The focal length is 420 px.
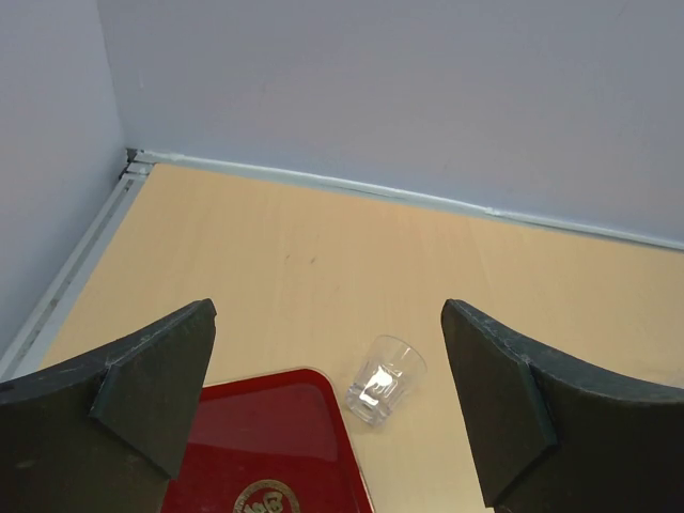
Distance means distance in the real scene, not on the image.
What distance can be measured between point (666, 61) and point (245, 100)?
0.570m

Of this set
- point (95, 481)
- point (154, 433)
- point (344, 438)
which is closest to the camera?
point (95, 481)

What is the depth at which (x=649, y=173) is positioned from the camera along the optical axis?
2.218 feet

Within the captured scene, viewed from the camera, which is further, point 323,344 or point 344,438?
point 323,344

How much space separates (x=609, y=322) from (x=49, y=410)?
2.198ft

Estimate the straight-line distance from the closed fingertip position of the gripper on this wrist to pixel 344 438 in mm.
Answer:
279

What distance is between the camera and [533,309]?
22.49 inches

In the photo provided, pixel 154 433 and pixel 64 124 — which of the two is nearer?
pixel 154 433

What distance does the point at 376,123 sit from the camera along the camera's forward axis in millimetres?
618

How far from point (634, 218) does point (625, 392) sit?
0.840 metres

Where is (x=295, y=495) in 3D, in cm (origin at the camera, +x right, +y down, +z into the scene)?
(-4.2, 19.9, 35.4)

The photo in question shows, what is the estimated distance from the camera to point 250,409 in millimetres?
396

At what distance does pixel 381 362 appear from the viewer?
0.441 meters

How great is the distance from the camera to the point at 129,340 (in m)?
0.104

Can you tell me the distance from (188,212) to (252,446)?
330mm

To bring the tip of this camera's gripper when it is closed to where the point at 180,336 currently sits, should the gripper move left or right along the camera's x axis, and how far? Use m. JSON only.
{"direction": "left", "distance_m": 0.041}

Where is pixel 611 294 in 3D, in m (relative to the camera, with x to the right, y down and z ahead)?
(0.405, 0.048, 0.629)

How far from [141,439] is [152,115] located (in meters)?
0.626

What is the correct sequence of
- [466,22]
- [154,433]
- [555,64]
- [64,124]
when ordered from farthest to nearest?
[555,64], [466,22], [64,124], [154,433]

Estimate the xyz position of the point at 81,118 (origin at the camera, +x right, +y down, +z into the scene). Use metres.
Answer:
(-0.326, -0.179, 0.513)

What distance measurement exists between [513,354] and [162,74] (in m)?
0.624

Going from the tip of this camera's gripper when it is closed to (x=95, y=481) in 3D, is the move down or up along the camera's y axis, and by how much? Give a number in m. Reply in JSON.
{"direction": "down", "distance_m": 0.026}

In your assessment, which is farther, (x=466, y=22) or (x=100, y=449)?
(x=466, y=22)

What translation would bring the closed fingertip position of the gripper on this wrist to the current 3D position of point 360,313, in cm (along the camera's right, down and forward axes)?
(2.5, 4.5, 35.6)

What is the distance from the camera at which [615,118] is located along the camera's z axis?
23.86 inches

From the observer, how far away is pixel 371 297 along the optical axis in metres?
0.525

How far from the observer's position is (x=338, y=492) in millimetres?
362
